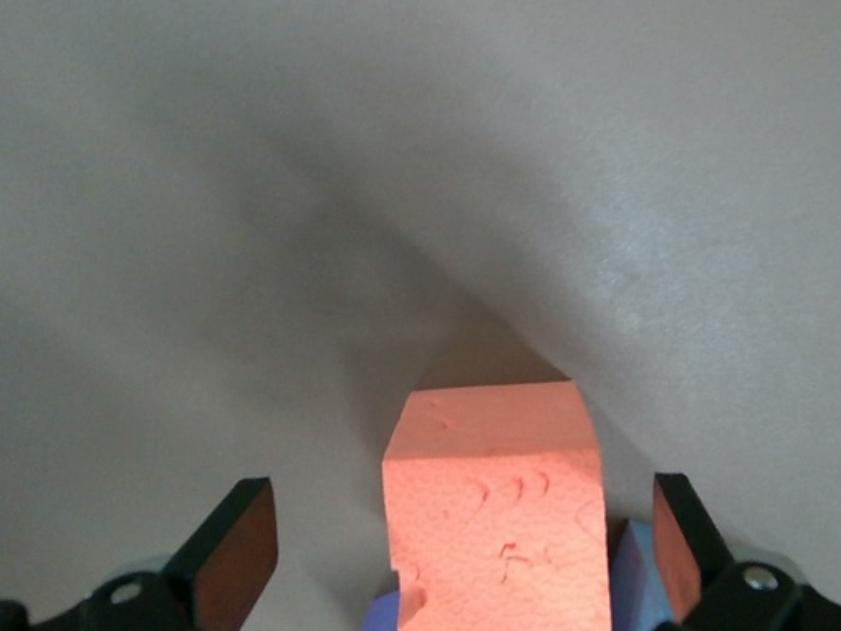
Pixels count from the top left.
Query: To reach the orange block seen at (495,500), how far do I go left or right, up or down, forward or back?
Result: You'd move 0.3in right, 0.2in down and 0.2in forward.
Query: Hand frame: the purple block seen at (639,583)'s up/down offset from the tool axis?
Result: 1.9in down in the tool frame.
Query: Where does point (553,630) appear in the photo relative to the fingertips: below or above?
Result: In the photo, point (553,630) is below the fingertips.
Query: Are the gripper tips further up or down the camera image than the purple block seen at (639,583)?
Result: In the camera image, the gripper tips appear further up.
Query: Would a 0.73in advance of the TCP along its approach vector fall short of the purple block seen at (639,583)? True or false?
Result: true
